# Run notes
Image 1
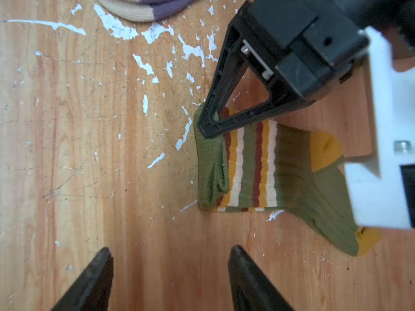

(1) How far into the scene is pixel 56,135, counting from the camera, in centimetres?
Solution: 12.9 centimeters
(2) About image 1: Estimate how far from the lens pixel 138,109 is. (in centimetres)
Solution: 16.3 centimeters
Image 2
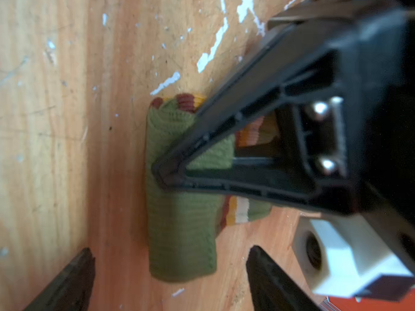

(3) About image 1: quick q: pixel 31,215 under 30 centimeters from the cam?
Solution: Yep
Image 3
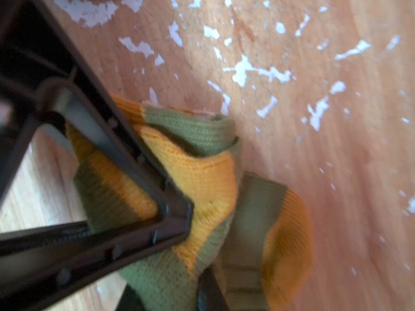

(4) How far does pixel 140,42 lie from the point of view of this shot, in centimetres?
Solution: 11.5 centimeters
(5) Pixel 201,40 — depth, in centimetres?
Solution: 12.3 centimeters
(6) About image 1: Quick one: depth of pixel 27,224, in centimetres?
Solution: 12.1 centimeters
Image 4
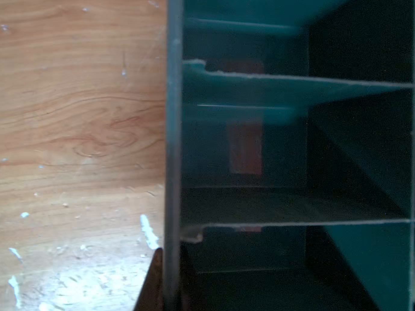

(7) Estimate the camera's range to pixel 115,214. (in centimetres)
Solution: 14.6 centimeters
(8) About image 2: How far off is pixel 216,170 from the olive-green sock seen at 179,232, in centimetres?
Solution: 3.4 centimeters
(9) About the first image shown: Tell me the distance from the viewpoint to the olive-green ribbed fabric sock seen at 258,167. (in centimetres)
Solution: 22.9 centimeters
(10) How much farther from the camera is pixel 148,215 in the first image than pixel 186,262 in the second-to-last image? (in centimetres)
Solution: 9.5 centimeters
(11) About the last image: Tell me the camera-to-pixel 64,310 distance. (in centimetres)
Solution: 14.1 centimeters
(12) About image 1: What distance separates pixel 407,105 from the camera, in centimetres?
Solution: 11.3 centimeters
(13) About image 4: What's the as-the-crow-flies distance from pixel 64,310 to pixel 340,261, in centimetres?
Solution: 19.4 centimeters
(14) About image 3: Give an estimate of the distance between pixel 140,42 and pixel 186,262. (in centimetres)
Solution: 11.4 centimeters
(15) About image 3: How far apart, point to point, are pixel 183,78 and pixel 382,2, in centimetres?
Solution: 13.4 centimeters
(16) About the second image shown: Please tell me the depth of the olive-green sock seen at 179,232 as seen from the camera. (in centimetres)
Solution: 10.1 centimeters
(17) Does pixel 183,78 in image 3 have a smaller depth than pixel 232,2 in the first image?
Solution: Yep
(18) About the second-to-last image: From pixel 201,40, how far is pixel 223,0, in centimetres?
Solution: 2.7 centimeters
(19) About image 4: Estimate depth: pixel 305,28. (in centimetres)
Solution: 16.6 centimeters
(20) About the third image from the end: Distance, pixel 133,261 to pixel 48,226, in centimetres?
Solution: 5.7 centimeters
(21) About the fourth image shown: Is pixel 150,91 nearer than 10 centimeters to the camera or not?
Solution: Nope
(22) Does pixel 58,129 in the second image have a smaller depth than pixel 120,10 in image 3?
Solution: Yep
